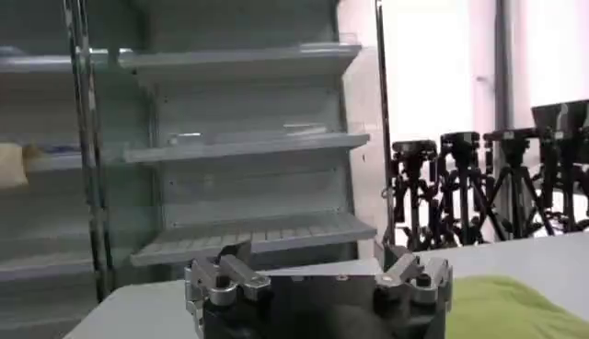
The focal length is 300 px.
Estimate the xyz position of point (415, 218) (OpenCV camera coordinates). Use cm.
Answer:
(51.8, 19.6, 130.8)

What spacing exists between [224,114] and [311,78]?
1.494 ft

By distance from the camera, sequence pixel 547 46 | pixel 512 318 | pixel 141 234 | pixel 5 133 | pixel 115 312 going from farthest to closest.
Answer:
pixel 547 46, pixel 5 133, pixel 141 234, pixel 115 312, pixel 512 318

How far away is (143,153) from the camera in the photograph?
105.2 centimetres

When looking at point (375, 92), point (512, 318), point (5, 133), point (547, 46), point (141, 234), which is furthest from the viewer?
point (547, 46)

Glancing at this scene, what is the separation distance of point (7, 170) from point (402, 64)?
6.118ft

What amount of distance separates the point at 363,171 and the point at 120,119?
0.978 metres

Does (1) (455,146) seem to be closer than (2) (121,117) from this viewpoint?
No

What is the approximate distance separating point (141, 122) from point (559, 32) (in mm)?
2488

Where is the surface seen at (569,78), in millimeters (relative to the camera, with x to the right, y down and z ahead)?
(1748, -603, 1928)

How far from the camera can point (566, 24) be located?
190.4 centimetres

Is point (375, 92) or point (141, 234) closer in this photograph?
point (375, 92)

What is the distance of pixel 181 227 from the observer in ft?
4.628

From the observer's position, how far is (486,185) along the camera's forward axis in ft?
5.143

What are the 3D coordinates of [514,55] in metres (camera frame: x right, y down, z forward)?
(1.367, -0.732, 1.875)

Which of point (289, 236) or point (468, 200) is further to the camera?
point (468, 200)

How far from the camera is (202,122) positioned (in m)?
1.451

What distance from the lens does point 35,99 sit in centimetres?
134.5

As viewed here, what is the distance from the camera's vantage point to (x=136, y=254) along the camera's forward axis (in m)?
1.080

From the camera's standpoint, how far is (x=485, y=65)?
185.7cm

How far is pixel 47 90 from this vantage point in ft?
4.265

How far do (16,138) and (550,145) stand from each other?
2.319 meters

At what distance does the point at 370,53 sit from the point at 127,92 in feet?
3.103
